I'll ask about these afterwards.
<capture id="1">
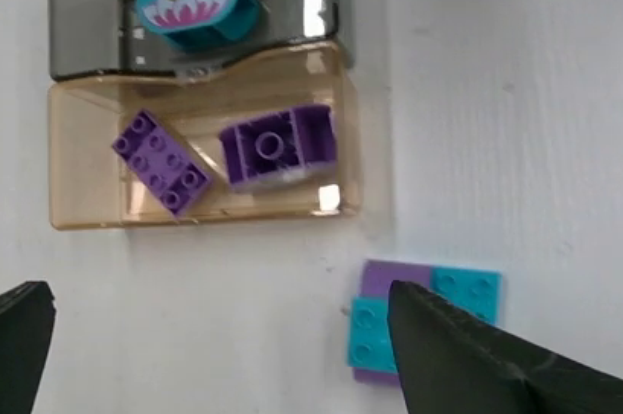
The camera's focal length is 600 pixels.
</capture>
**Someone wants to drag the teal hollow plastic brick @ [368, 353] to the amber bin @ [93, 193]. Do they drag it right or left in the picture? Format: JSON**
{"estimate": "left"}

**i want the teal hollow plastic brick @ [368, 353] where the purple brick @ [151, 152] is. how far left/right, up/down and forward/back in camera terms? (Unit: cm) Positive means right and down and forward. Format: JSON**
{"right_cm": -10.9, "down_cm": -10.0, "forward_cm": 8.2}

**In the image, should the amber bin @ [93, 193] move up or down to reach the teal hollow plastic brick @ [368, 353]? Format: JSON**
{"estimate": "down"}

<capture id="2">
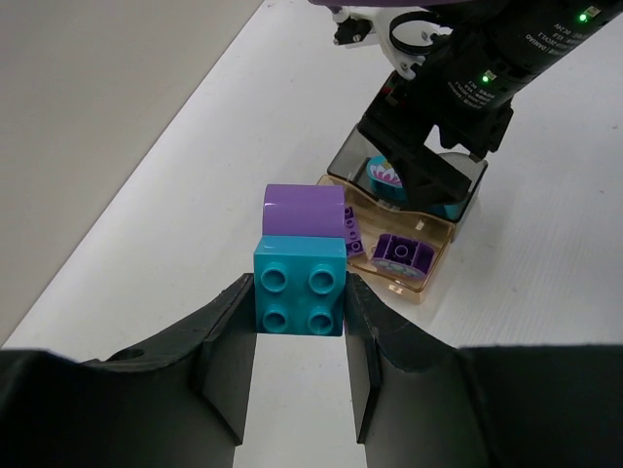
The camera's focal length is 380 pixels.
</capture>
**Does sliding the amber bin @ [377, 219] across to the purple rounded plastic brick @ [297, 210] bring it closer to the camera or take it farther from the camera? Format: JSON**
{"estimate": "closer"}

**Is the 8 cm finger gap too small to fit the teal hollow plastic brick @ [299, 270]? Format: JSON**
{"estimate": false}

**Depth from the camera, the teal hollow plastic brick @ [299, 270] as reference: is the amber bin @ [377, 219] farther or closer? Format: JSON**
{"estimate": "farther"}

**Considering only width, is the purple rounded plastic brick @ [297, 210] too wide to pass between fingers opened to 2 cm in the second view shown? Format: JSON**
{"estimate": true}

